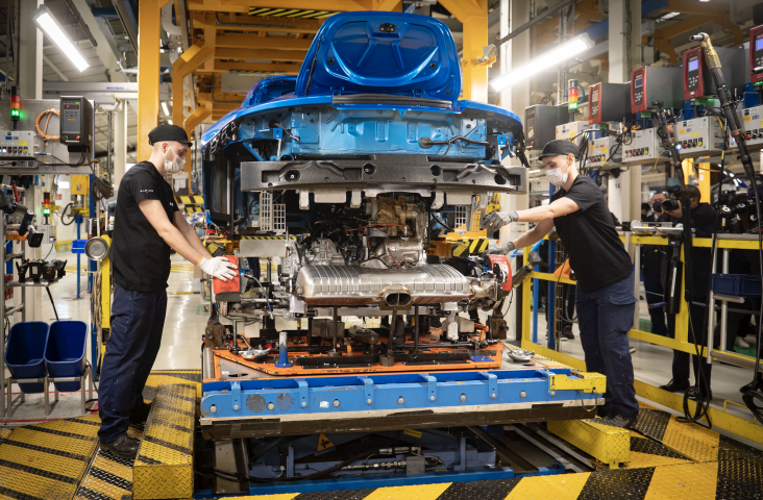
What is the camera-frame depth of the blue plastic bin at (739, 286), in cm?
349.0
